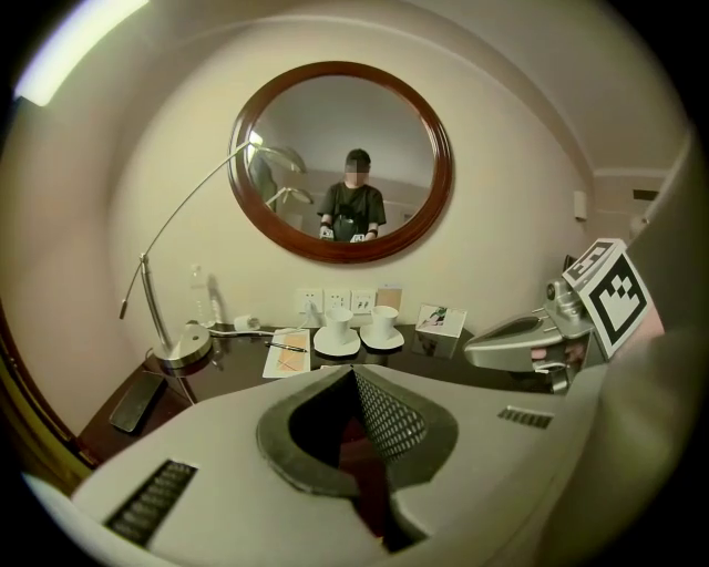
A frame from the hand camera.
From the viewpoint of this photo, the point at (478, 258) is 0.653 m away.
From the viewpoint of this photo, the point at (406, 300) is 0.639 m away.
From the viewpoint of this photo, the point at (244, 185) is 0.430 m away.
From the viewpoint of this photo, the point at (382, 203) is 0.528 m away.
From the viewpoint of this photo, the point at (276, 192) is 0.460 m away.
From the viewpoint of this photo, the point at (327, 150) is 0.458 m away.
